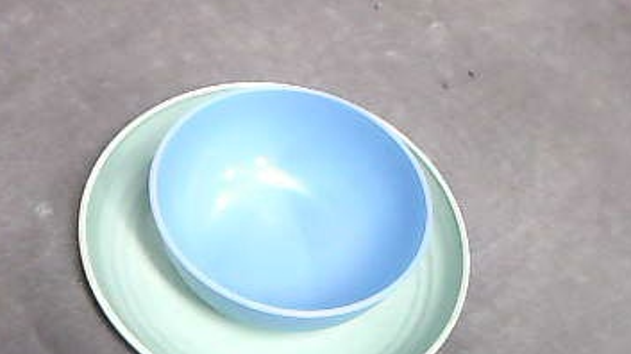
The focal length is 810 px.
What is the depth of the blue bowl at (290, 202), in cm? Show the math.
Real size ≈ 13.7 cm
Edges: (177, 268), (399, 141)
Apparent size = √((399 - 177)² + (268 - 141)²) = 256 px
Depth = focal length × real size / apparent size = 810 × 13.7 / 256 = 43.3 cm
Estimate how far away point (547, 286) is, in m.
0.455
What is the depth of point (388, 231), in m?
0.425
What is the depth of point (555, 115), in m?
0.529
